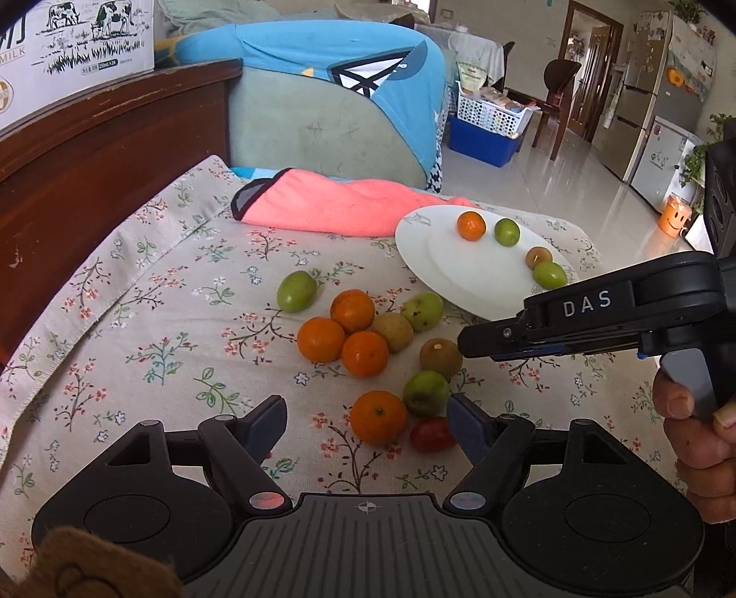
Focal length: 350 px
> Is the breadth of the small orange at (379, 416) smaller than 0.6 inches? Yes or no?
No
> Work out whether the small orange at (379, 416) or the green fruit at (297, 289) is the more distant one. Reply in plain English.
Of the small orange at (379, 416) and the green fruit at (297, 289), the camera is farther from the green fruit.
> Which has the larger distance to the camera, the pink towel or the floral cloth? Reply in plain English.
Of the pink towel and the floral cloth, the one farther from the camera is the pink towel.
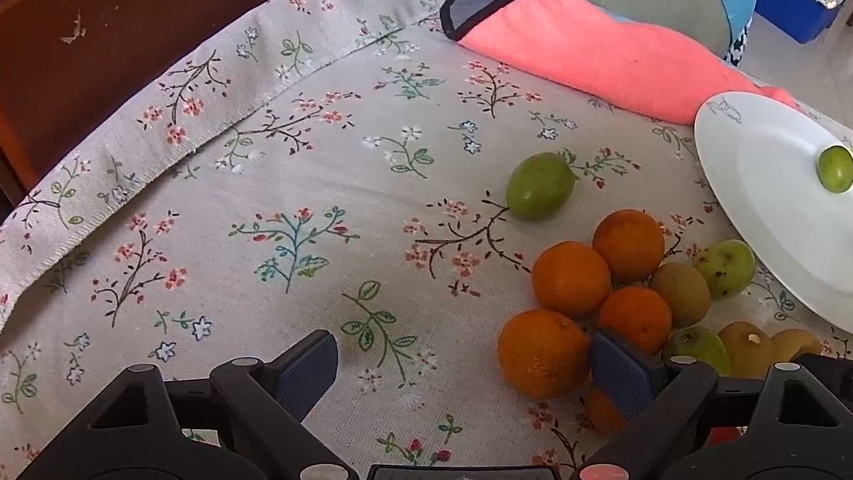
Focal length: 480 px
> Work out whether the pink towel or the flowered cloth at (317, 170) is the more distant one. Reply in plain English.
Of the pink towel and the flowered cloth at (317, 170), the camera is farther from the pink towel.
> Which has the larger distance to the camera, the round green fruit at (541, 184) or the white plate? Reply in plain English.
Of the round green fruit at (541, 184) and the white plate, the one farther from the camera is the white plate.
